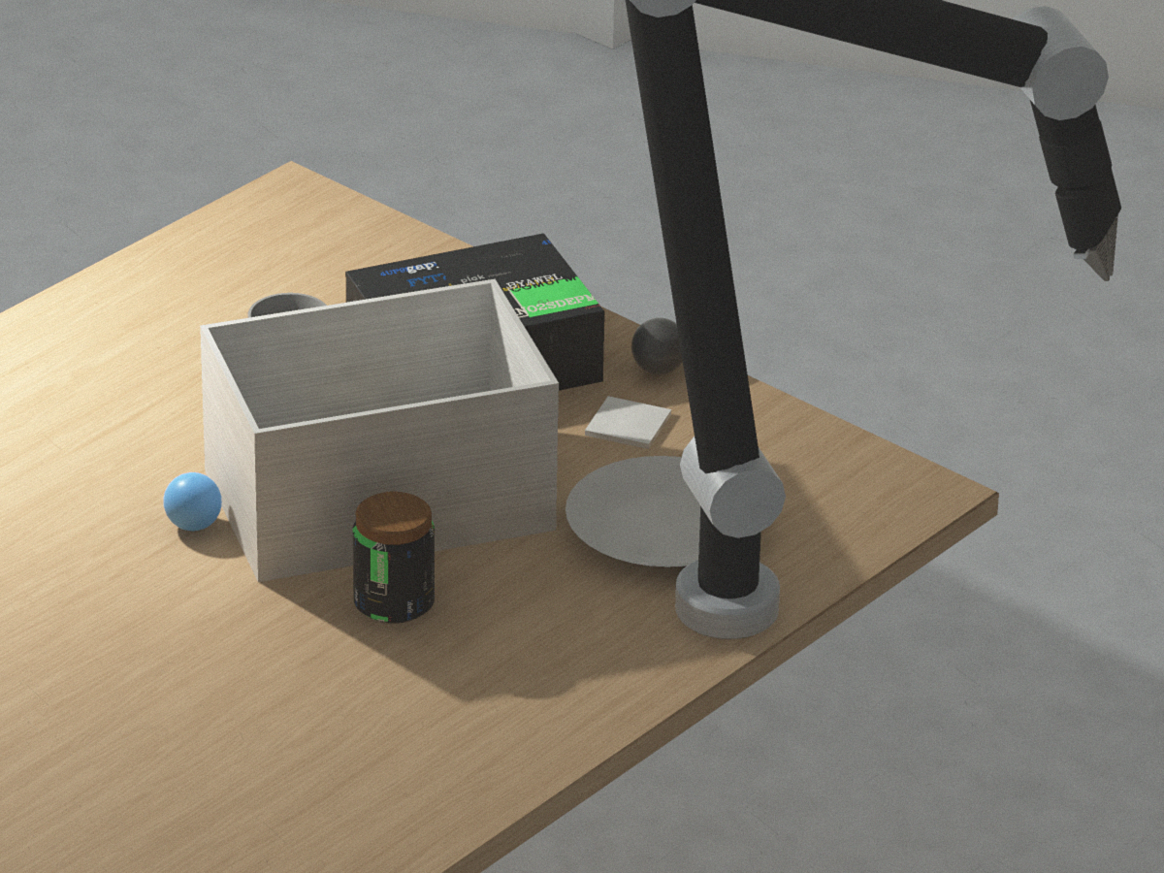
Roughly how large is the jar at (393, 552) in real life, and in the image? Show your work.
True span ≈ 12.3 cm
Opposite edges: (393, 492), (393, 623)
Span in the image = 623 − 492 = 131 px
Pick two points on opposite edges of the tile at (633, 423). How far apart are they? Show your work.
True span ≈ 6.9 cm
Opposite edges: (595, 415), (660, 429)
Span in the image = √((660 − 595)² + (429 − 415)²) = 66 px
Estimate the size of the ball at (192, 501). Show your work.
True span ≈ 5.5 cm
Opposite edges: (192, 472), (192, 530)
Span in the image = 530 − 472 = 58 px
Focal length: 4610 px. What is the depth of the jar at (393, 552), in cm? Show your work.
Depth = focal length × true span / span in the image = 4610 × 12.3 / 131 = 432.8 cm
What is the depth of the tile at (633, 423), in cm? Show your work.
Depth = focal length × true span / span in the image = 4610 × 6.9 / 66 = 482.0 cm
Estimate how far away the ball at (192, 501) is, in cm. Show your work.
Depth = focal length × true span / span in the image = 4610 × 5.5 / 58 = 437.2 cm
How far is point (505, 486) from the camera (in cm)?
444.4
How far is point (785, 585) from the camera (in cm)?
442.0
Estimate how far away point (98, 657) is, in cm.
430.2
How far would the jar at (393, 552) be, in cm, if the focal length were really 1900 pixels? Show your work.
Depth = focal length × true span / span in the image = 1900 × 12.3 / 131 = 178.4 cm
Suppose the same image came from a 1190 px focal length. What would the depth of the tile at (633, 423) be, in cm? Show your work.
Depth = focal length × true span / span in the image = 1190 × 6.9 / 66 = 124.4 cm
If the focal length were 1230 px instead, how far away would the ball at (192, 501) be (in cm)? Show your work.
Depth = focal length × true span / span in the image = 1230 × 5.5 / 58 = 116.6 cm
